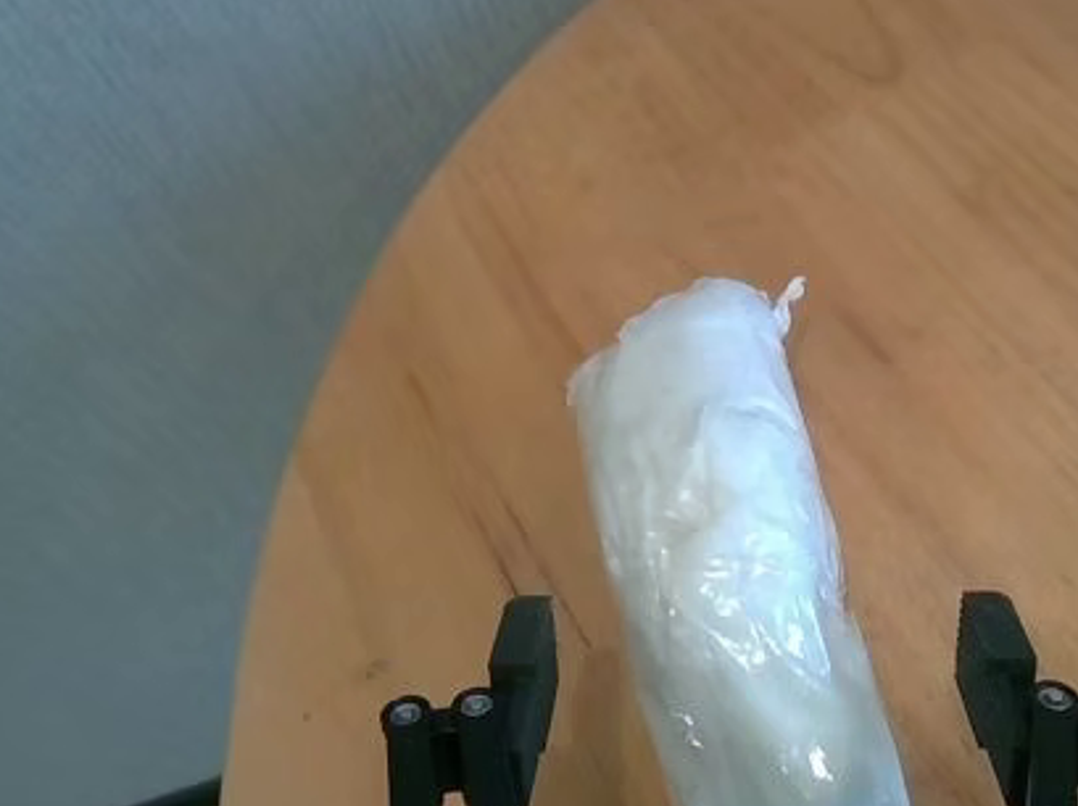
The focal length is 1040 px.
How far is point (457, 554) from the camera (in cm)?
24.0
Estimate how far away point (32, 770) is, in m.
0.83
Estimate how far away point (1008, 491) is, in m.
0.23
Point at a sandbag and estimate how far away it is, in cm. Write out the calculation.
Pixel: (718, 509)
Opposite edges: (611, 586), (836, 540)
Apparent size = sqrt((836 - 611)^2 + (586 - 540)^2) = 230 px
Real size ≈ 4.2 cm
Depth = focal length * real size / apparent size = 1040 * 4.2 / 230 = 19.0 cm
